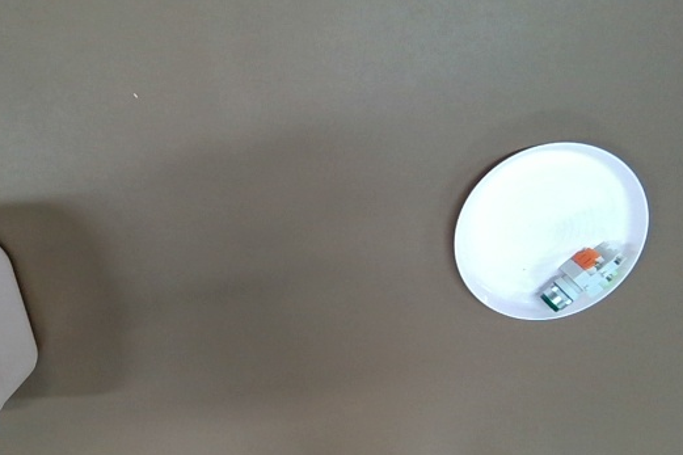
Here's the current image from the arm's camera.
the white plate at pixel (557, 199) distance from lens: 51 centimetres
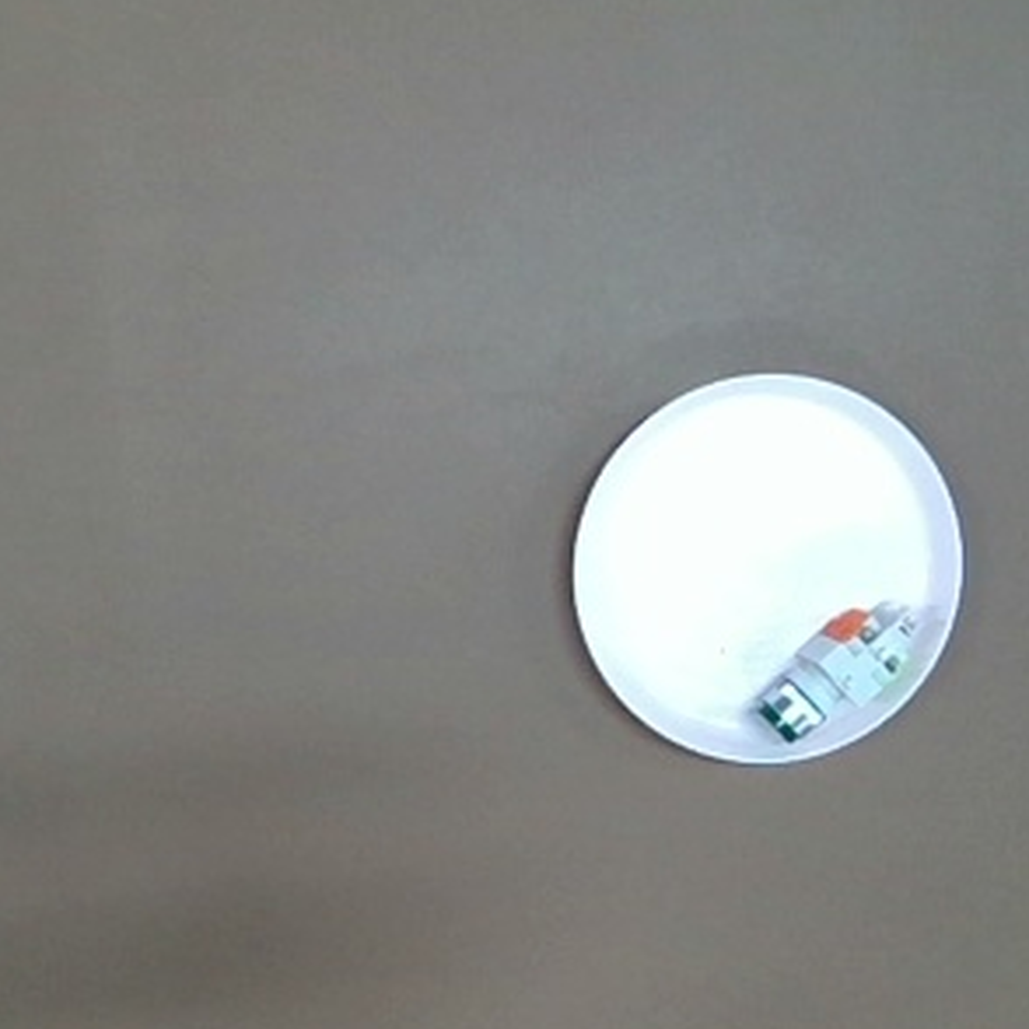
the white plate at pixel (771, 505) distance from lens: 65 centimetres
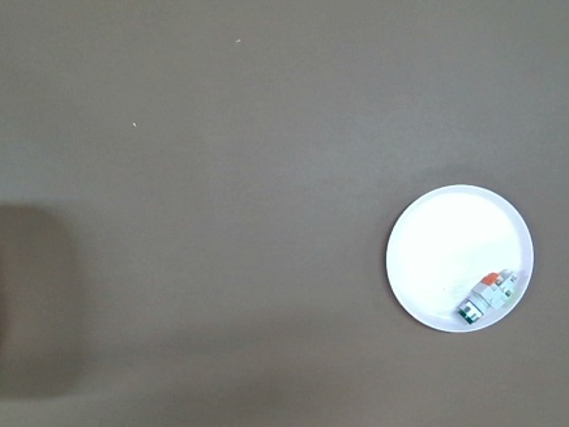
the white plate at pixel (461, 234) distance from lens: 64 centimetres
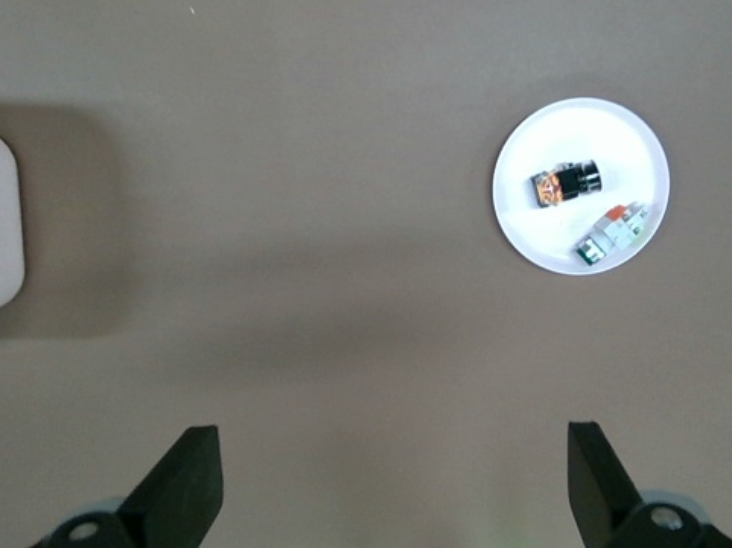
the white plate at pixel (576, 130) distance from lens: 62 centimetres
